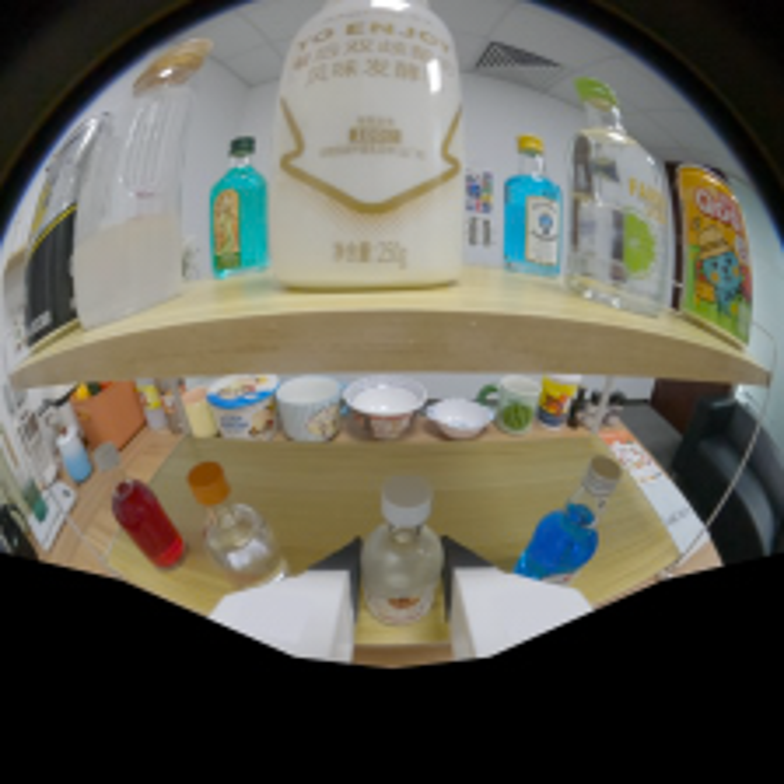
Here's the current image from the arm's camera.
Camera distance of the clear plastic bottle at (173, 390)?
about 27.0 cm
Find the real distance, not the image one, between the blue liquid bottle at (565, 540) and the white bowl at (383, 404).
about 47.1 cm
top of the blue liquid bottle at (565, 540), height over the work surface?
about 9.9 cm
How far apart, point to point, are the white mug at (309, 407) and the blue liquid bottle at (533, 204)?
about 44.5 cm
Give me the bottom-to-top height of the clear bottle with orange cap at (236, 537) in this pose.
about 9.7 cm
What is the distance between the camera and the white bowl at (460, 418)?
about 60.0 cm
